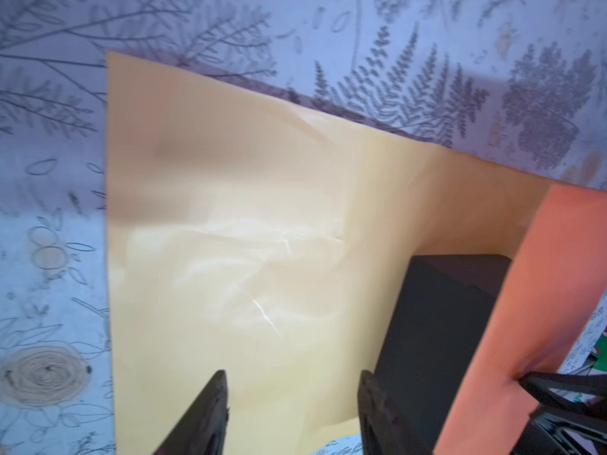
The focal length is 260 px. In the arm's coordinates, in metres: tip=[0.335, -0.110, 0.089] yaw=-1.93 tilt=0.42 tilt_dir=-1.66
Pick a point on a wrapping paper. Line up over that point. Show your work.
Wrapping paper: pixel (273, 214)
Going straight down, the gripper lands at: (248, 279)
Gap right in the picture: about 0.018 m
Gap up in the picture: about 0.039 m
Picture right, in the arm's axes = (cos(yaw), sin(yaw)) = (cos(-1.93), sin(-1.93)) = (-0.352, -0.936)
Picture up, in the arm's axes = (-sin(yaw), cos(yaw)) = (0.936, -0.352)
Move = gap right * picture right + gap up * picture up = 0.018 * (-0.352, -0.936) + 0.039 * (0.936, -0.352) = (0.030, -0.031) m
Target = tip + move = (0.335, -0.110) + (0.030, -0.031) = (0.365, -0.141) m
Distance to move = sqrt(0.030^2 + (-0.031)^2) = 0.043 m
Already lined up (within 0.02 m)? 0.043 >= 0.02, so no
